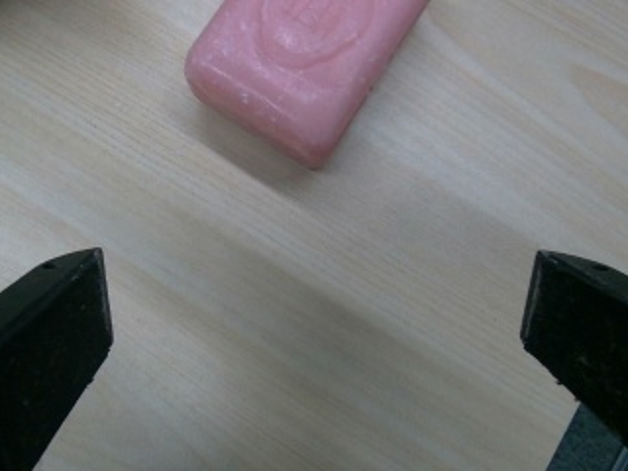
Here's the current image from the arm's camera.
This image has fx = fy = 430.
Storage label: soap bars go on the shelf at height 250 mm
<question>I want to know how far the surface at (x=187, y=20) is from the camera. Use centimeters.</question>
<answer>Its depth is about 15.1 cm.</answer>
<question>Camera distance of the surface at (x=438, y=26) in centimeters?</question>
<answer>I'd say 16.1 cm.</answer>
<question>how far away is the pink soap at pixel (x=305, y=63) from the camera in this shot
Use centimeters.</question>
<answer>12.5 cm from the camera.</answer>
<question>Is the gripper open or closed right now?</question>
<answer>The gripper is open.</answer>
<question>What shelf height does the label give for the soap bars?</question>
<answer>250 mm</answer>
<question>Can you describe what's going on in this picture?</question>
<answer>A pink bar of soap with a design pressed into its top lies on a pale wood-grain surface, partly cut off by the top edge of the photo. Two dark gripper fingers reach in from the left and right sides, with nothing between them.</answer>
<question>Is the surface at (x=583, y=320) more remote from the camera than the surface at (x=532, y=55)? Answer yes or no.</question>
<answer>no</answer>
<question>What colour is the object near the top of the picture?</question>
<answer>It is pink.</answer>
